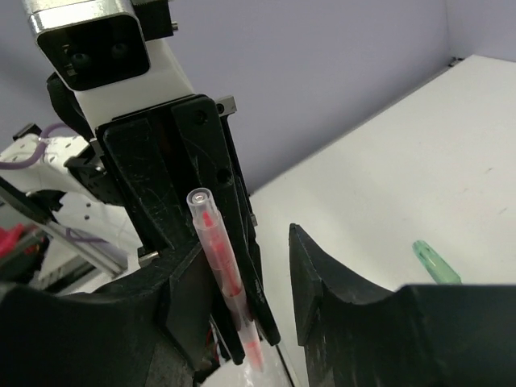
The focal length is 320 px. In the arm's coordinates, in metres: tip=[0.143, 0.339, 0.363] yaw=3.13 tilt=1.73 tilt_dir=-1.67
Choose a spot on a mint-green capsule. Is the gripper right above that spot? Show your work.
Mint-green capsule: pixel (435, 263)
Spot straight below the gripper: below the picture
Gap right in the picture ≈ 0.108 m
Gap up in the picture ≈ 0.173 m
Picture right, in the arm's axes = (cos(yaw), sin(yaw)) = (cos(3.13), sin(3.13)) = (-1.000, 0.012)
Picture up, in the arm's axes = (-sin(yaw), cos(yaw)) = (-0.012, -1.000)
Move = gap right × picture right + gap up × picture up = 0.108 × (-1.000, 0.012) + 0.173 × (-0.012, -1.000) = (-0.110, -0.172) m
New position = tip + move = (0.143, 0.339) + (-0.110, -0.172) = (0.033, 0.167) m
Length of the move = √((-0.110)² + (-0.172)²) = 0.204 m
Lined up (within 0.02 m)? 0.204 ≥ 0.02, so no
